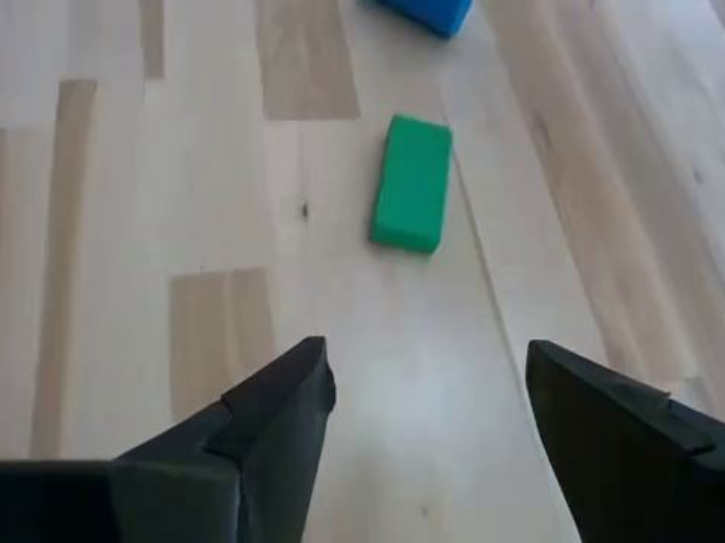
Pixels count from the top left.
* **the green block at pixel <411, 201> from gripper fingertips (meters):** 0.113
